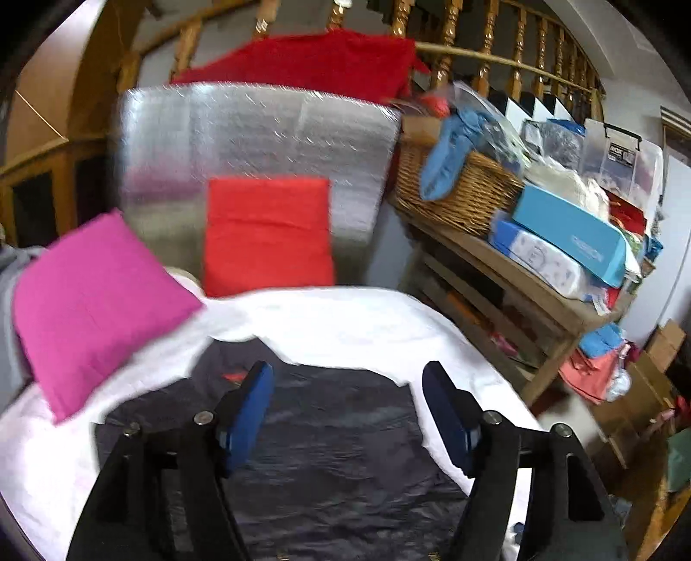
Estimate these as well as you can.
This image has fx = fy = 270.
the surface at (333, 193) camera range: 94.2 centimetres
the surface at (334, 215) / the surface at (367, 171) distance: 21.6 centimetres
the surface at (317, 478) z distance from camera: 28.2 centimetres
